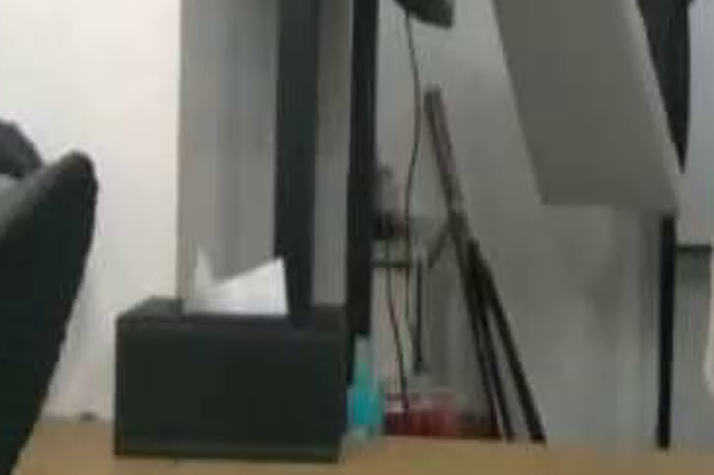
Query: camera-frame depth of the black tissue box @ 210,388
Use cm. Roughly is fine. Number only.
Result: 85
